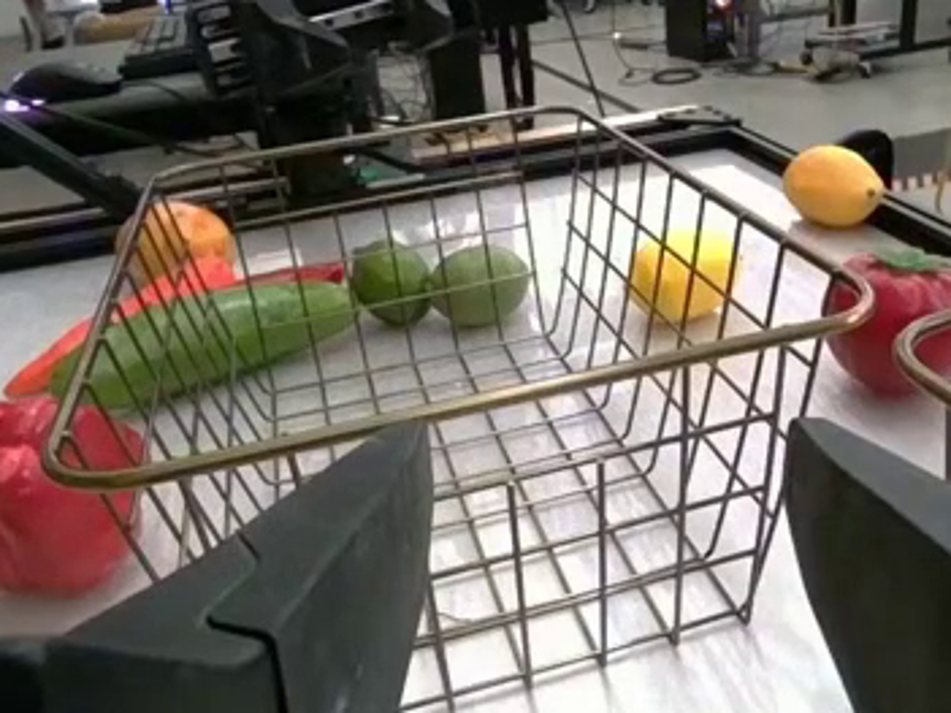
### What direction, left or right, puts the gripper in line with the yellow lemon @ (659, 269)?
right

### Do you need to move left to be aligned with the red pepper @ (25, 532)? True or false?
true

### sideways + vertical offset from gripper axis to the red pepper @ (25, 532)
19.0 centimeters left; 12.7 centimeters down

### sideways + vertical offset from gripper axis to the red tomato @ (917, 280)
16.0 centimeters right; 6.8 centimeters down

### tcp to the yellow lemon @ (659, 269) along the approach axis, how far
~36.5 centimeters

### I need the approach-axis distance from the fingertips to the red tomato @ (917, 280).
~27.4 centimeters

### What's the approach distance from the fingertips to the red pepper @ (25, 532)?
~16.8 centimeters

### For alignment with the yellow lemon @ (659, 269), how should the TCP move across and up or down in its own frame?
6.0 centimeters right; 9.2 centimeters down

